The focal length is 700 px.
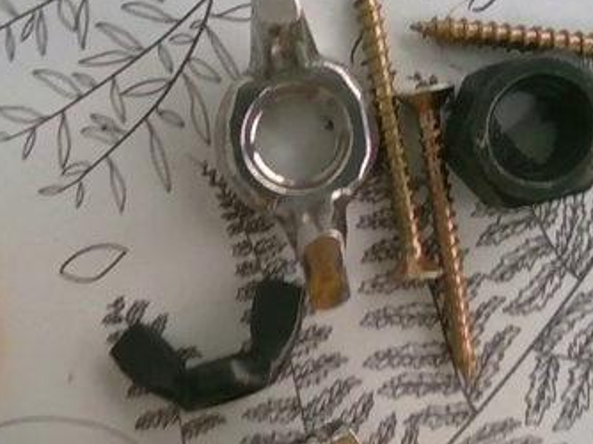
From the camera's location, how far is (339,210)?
89 mm

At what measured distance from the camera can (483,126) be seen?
0.286 ft

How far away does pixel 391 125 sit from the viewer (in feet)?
0.305

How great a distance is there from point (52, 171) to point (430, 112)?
50 mm

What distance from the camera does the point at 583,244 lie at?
0.100m

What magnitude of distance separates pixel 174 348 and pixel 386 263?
0.032 metres

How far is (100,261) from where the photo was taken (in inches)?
3.75

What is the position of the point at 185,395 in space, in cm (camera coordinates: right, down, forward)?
(-1.5, 2.3, 9.0)

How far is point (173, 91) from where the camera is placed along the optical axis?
0.311 ft

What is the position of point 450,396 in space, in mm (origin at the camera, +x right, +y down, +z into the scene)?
(22, 25, 99)

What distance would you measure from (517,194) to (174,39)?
48 millimetres

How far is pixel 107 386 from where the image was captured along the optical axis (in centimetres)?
9.6

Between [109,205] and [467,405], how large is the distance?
58 mm

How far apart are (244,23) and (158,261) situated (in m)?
0.034

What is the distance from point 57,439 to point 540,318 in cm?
7.1

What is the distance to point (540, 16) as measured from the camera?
3.84 inches

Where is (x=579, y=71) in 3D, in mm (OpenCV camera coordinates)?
(33, -18, 88)

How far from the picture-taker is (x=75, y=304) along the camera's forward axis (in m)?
0.095
